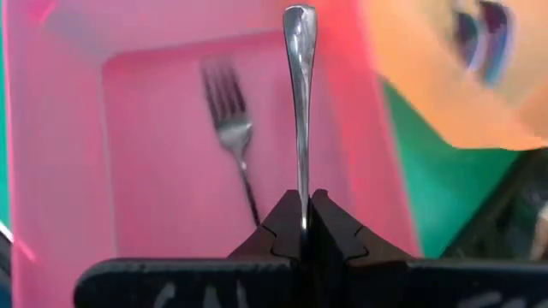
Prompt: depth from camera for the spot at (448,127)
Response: ~22.2 cm

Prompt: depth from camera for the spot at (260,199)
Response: ~21.5 cm

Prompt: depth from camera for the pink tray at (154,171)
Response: ~22.0 cm

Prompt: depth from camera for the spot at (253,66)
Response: ~22.7 cm

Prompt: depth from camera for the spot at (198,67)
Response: ~22.8 cm

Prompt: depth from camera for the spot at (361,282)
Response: ~5.1 cm

